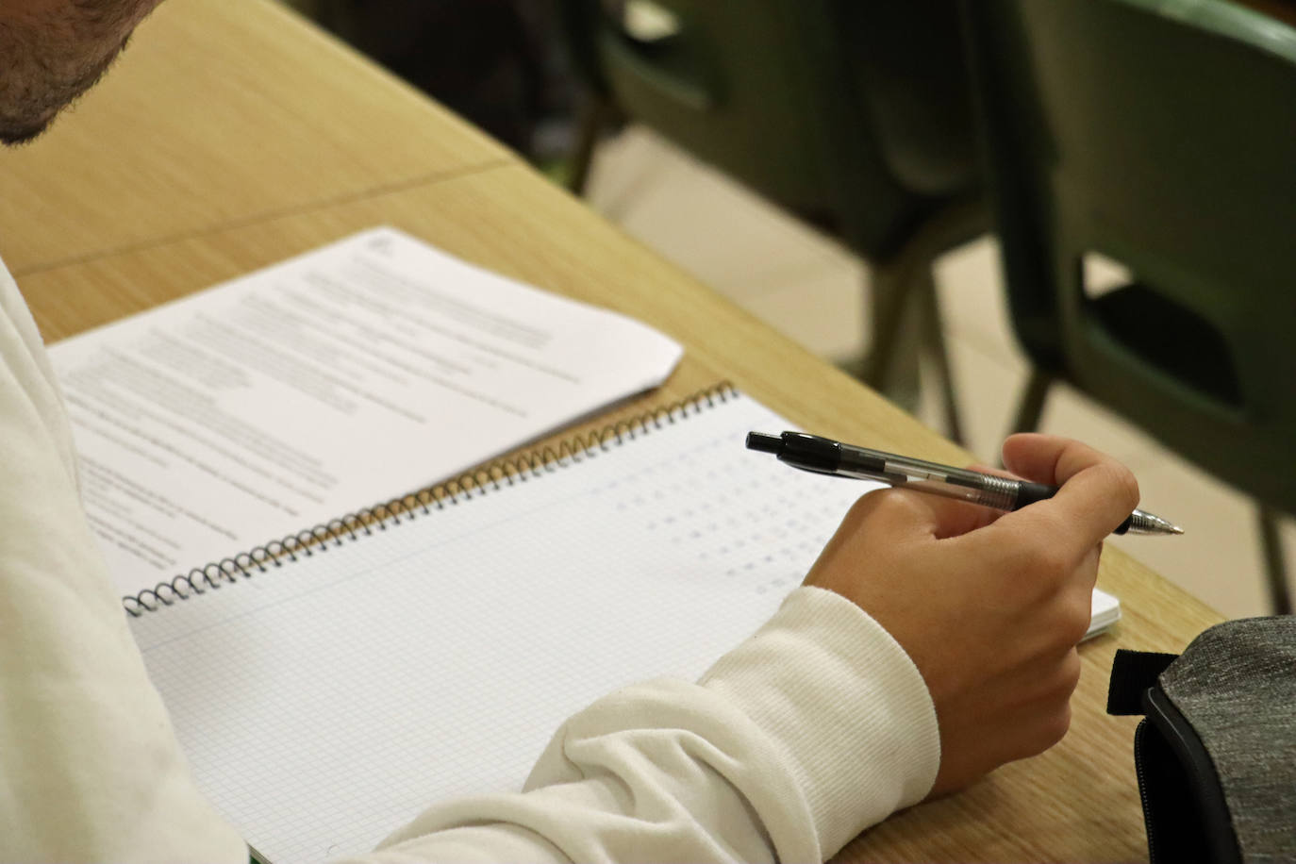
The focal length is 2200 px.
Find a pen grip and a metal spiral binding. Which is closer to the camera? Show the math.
Pen grip: pixel (1047, 492), depth: about 67.8 cm
Metal spiral binding: pixel (418, 506), depth: about 77.1 cm
Comparison: 67.8 < 77.1
Closer: pen grip
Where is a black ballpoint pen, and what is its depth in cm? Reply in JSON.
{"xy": [922, 475], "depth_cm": 68.2}
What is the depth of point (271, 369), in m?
0.858
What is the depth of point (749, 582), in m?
0.724
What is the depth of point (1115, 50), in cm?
95.2
